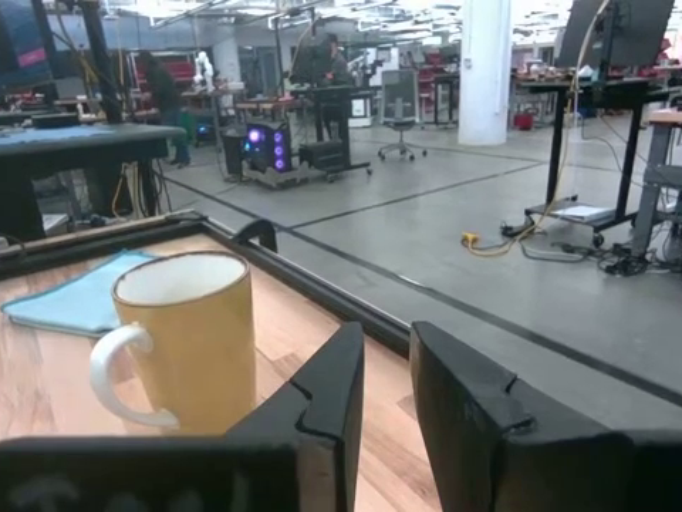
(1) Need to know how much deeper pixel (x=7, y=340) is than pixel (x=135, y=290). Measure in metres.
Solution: About 0.18 m.
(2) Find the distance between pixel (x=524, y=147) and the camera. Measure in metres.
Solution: About 5.44 m.
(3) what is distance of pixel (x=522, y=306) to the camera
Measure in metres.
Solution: About 2.23 m.
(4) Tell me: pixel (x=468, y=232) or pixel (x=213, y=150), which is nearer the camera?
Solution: Pixel (x=468, y=232).
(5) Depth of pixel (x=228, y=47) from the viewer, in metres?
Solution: About 5.08 m.
